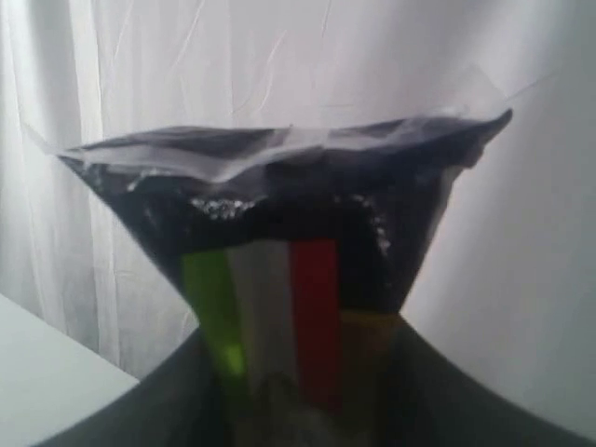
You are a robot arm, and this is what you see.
Is the gap between the camera and the surface at (43, 410) smaller than 1000 mm? True or false?
True
Which one's nearer, the surface at (425, 71) or the surface at (163, 50)?
The surface at (425, 71)
I want to know how far the surface at (443, 287) is from the camera. (in millimetres)
Approximately 465 mm
Say the depth of the surface at (531, 291). (in millimetres)
Approximately 416 mm
how far away is the surface at (331, 22) from the camera in this shot
(in millimetres)
Approximately 431 mm
The surface at (531, 291) to the surface at (43, 410), how far in millimetres?
Approximately 589 mm
Tell me how far into the scene the surface at (72, 257) sits, measured from the camera. (in millimetres)
Approximately 759 mm
